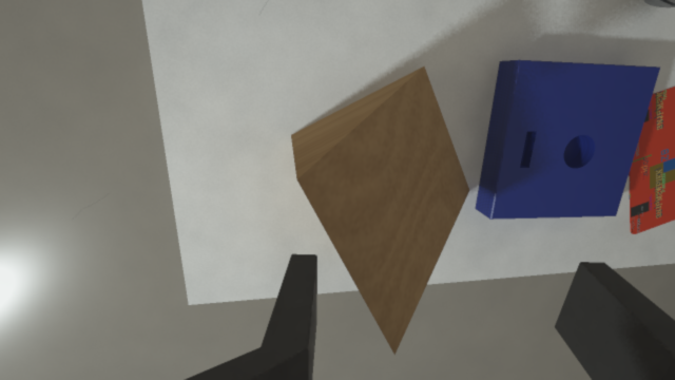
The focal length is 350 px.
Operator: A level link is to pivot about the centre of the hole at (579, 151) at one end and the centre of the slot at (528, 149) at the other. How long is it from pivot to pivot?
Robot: approximately 0.029 meters
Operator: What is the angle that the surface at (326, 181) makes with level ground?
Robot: approximately 47°
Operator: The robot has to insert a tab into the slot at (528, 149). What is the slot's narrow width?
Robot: approximately 0.005 meters
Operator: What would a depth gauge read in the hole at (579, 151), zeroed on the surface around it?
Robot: approximately 0.009 meters
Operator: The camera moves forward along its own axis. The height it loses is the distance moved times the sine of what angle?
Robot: approximately 70°
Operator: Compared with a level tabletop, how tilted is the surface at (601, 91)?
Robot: approximately 0°
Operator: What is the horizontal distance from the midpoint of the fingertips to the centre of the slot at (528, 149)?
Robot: approximately 0.083 meters
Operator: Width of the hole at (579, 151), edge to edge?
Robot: approximately 0.018 meters
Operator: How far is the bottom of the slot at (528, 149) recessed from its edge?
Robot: approximately 0.005 meters
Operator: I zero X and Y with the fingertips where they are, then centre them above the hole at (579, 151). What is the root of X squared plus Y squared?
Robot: approximately 0.112 meters
